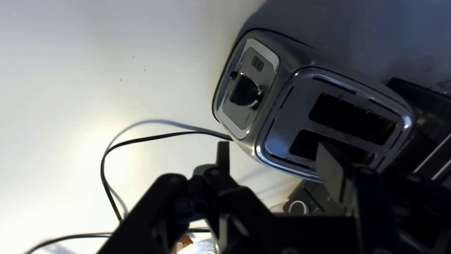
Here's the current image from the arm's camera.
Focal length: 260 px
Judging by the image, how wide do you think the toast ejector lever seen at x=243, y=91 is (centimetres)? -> ~3.7 cm.
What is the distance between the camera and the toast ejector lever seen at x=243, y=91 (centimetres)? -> ~32.2 cm.
